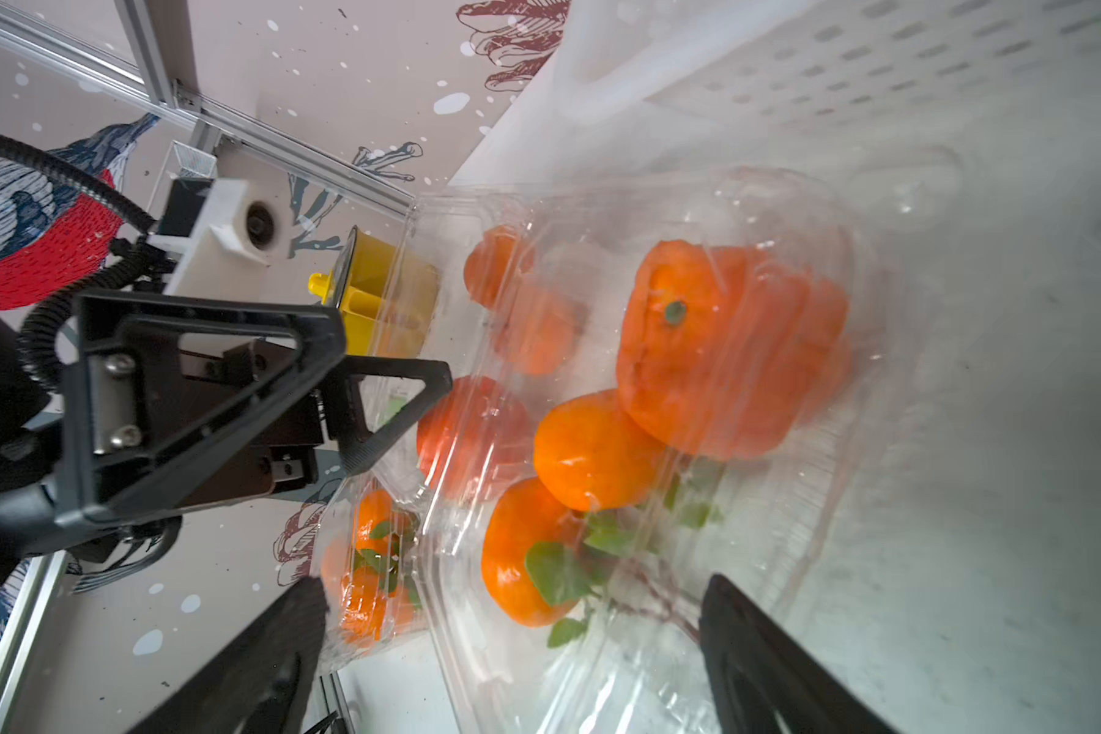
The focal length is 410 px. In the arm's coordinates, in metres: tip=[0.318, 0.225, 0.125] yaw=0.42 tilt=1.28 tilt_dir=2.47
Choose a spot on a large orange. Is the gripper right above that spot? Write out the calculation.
Large orange: at (707, 319)
Spot straight below the gripper: (780, 612)
Offset right in the picture ≈ 0.032 m, ignoring height (the point only appears left of the landing spot because of the viewpoint)
Offset up in the picture ≈ 0.078 m
Picture right, in the arm's axes = (cos(yaw), sin(yaw)) = (cos(0.42), sin(0.42)) = (0.913, 0.408)
Picture up, in the arm's axes = (-sin(yaw), cos(yaw)) = (-0.408, 0.913)
Move = offset right × picture right + offset up × picture up = 0.032 × (0.913, 0.408) + 0.078 × (-0.408, 0.913) = (-0.003, 0.084) m
Goal = tip + move = (0.318, 0.225) + (-0.003, 0.084) = (0.315, 0.309) m
Distance to move = √((-0.003)² + 0.084²) = 0.084 m
Lined up (within 0.02 m)? 0.084 ≥ 0.02, so no
